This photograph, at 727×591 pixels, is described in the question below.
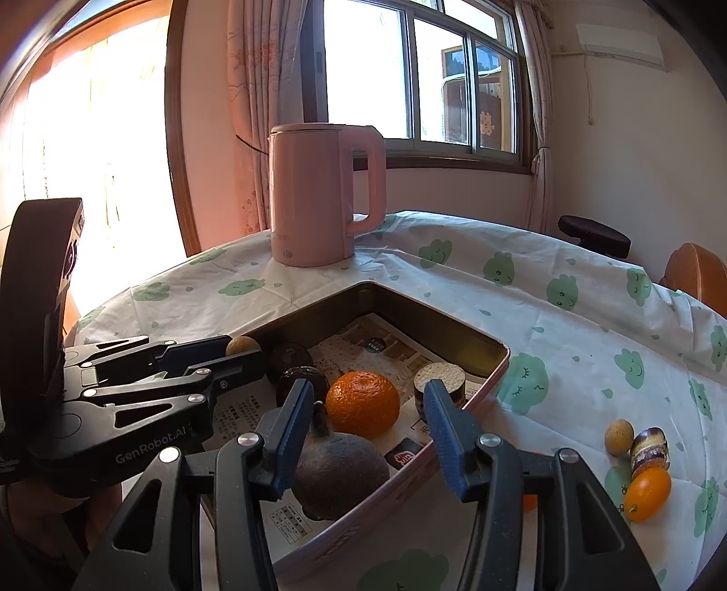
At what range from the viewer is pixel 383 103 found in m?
1.114

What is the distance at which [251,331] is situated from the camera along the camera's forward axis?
0.644 ft

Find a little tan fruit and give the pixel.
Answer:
(619, 437)

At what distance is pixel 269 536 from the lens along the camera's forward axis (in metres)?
0.109

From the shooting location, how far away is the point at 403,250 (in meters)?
0.416

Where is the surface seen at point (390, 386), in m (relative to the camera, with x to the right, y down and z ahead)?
(0.015, 0.045, 0.169)

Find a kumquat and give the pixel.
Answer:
(648, 493)

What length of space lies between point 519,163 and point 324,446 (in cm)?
237.2

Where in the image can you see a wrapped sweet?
(650, 448)

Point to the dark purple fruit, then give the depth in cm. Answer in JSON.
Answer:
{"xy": [339, 473], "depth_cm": 10.1}

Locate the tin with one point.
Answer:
[493,364]

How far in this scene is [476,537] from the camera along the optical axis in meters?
0.042

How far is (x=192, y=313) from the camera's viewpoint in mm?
308

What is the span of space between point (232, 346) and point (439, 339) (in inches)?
6.23

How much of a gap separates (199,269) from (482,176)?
5.677 ft

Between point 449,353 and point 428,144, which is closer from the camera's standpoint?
point 449,353

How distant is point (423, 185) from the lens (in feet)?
4.417

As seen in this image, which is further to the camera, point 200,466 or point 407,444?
point 407,444

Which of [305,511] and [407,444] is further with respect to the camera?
[407,444]

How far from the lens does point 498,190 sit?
1.659 meters

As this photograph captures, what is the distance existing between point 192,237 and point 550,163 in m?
2.423

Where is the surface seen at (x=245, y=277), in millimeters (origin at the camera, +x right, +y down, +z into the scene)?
(-182, -54, 389)
